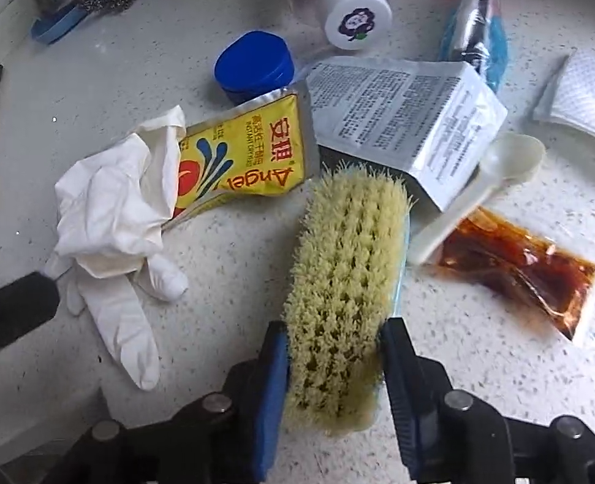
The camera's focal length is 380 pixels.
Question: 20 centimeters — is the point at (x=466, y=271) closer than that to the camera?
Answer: yes

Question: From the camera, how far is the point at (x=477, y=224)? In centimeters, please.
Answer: Roughly 14.4 centimeters.

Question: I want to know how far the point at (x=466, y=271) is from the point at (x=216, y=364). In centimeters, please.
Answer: roughly 11.8 centimeters

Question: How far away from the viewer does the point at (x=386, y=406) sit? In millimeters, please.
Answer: I'd estimate 137 millimeters.

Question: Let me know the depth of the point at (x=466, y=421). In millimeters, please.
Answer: 68 millimeters, roughly.

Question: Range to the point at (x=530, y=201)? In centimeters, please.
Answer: Looks like 15.0 centimeters.

